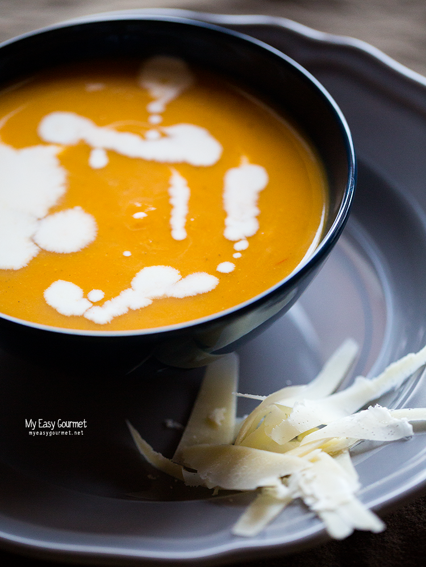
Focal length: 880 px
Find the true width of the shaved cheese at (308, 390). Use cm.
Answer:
1.3 cm
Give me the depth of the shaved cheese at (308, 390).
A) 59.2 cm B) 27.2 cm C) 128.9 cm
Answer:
B
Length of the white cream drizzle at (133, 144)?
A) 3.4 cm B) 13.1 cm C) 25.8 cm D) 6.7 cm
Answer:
D
